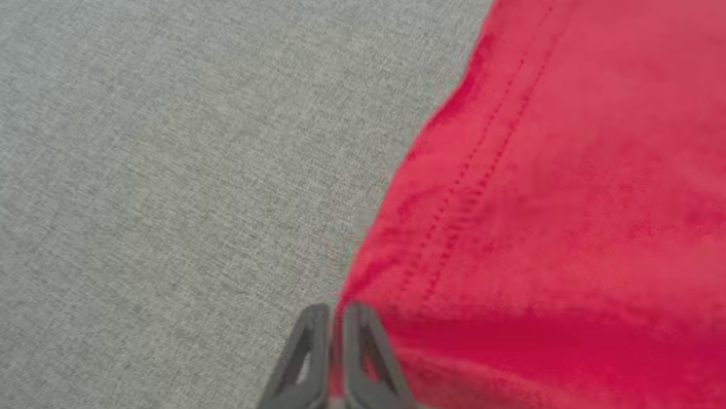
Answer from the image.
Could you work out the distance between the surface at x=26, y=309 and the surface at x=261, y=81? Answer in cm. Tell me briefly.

Straight-line distance, the surface at x=26, y=309 to the surface at x=261, y=81: 11.0cm.

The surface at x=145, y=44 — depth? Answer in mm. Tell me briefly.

From where the picture was taken, the surface at x=145, y=44 is about 204mm away.

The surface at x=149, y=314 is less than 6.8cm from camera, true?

No.

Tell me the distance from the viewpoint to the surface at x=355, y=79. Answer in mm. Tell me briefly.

Along the camera's viewing axis, the surface at x=355, y=79 is 188mm out.

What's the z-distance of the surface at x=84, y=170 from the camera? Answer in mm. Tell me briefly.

The camera sees the surface at x=84, y=170 at a depth of 175mm.

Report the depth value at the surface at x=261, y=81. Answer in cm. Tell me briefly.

Measured from the camera, the surface at x=261, y=81 is 19.0cm away.

